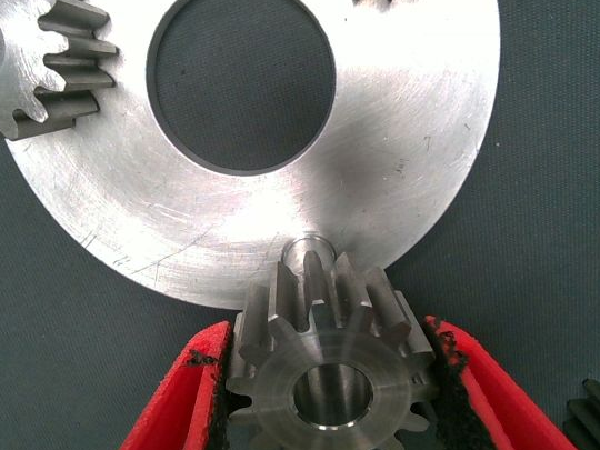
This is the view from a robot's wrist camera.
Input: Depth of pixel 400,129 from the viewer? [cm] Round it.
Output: 12 centimeters
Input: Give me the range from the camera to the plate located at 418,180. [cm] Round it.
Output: 13 centimeters
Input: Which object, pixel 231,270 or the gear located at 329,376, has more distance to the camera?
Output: pixel 231,270
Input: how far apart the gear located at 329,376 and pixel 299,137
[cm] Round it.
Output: 7 centimeters
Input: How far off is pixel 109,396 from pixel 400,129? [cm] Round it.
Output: 14 centimeters
